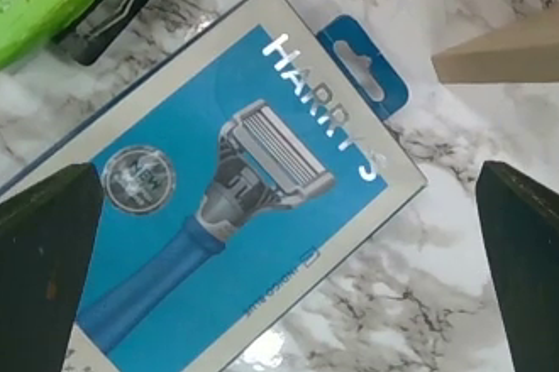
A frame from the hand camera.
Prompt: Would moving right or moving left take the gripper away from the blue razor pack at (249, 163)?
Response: Right

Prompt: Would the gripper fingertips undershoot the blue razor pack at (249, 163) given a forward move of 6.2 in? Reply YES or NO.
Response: NO

